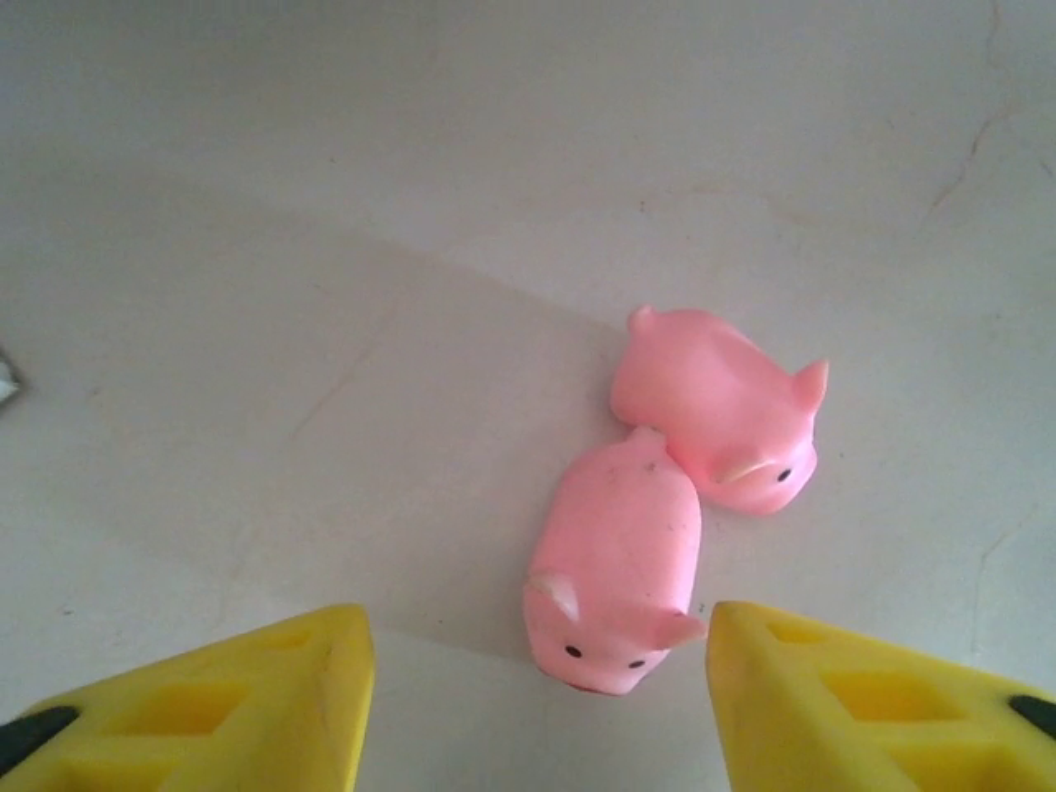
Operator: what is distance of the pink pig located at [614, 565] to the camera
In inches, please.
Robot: I'd estimate 4.4 in.
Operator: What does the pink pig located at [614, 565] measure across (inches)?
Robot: 1.2 in or so.
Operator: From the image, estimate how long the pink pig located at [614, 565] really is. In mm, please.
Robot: 44 mm.
